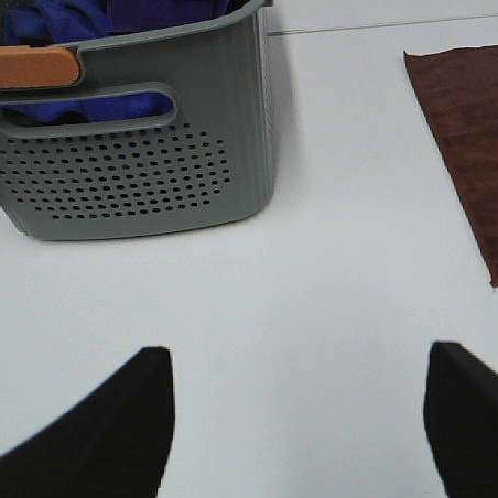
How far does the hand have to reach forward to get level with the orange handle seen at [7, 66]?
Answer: 25.5 centimetres
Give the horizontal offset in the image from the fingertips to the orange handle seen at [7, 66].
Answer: 17.4 centimetres left
